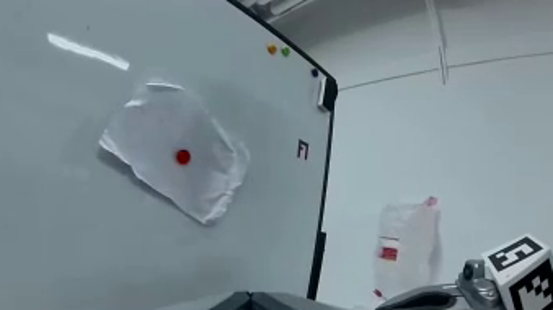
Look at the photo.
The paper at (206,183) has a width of 29 cm.
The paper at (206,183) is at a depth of 53 cm.
